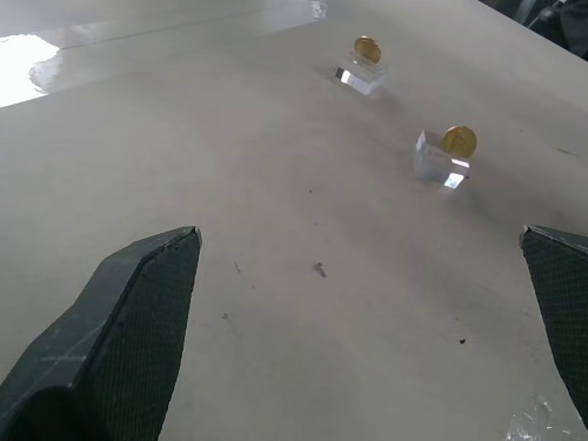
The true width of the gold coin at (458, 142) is 0.8 inches.
